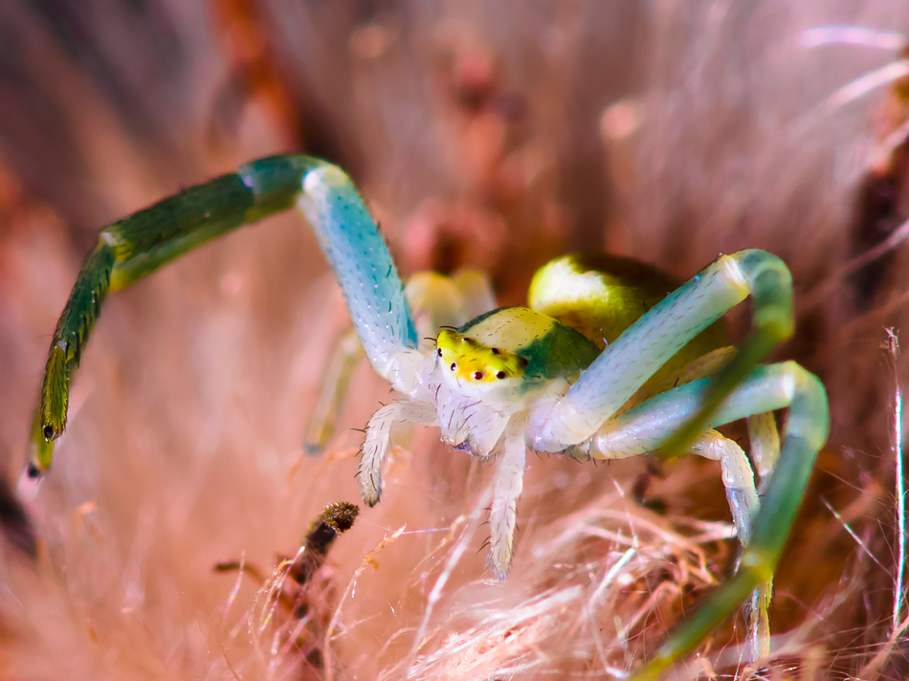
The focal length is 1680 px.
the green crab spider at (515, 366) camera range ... 3.1 cm
